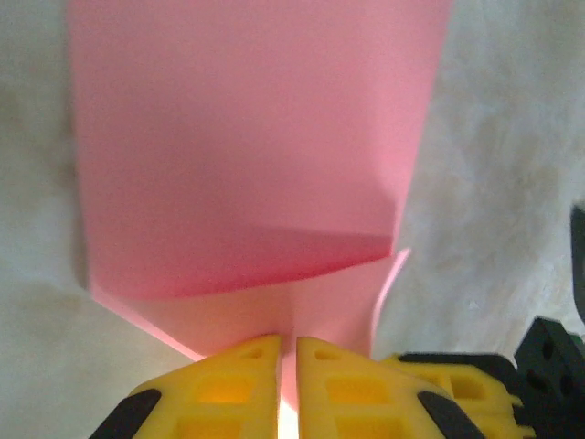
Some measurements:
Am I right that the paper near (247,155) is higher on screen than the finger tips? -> Yes
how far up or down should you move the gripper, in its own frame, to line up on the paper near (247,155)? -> 4.9 cm up
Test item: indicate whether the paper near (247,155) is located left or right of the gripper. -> Left
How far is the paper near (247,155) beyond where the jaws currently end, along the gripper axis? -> 1.3 cm
